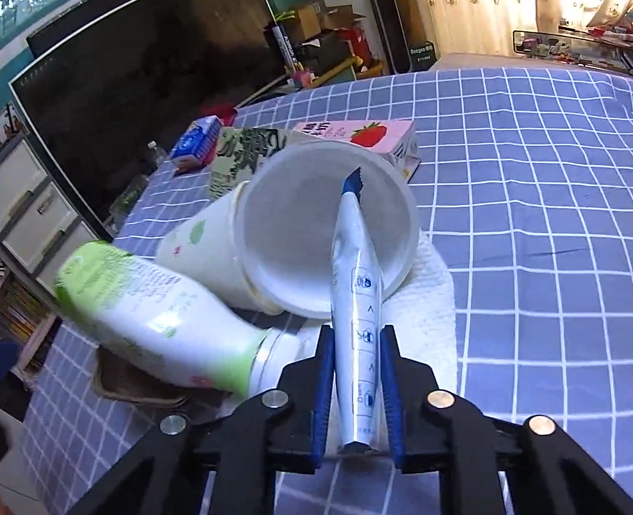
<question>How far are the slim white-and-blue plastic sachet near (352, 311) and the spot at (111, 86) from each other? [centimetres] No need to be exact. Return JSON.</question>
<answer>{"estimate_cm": 163}</answer>
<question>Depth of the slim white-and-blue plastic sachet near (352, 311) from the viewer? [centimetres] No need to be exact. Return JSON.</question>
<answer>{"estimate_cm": 12}</answer>
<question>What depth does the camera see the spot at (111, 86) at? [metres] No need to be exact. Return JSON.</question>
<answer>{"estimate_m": 1.16}</answer>
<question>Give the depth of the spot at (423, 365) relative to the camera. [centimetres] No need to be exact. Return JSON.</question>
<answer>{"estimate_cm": 10}</answer>
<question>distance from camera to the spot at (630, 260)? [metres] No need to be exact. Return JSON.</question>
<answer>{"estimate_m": 0.13}</answer>
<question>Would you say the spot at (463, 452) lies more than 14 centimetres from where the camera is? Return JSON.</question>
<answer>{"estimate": false}</answer>
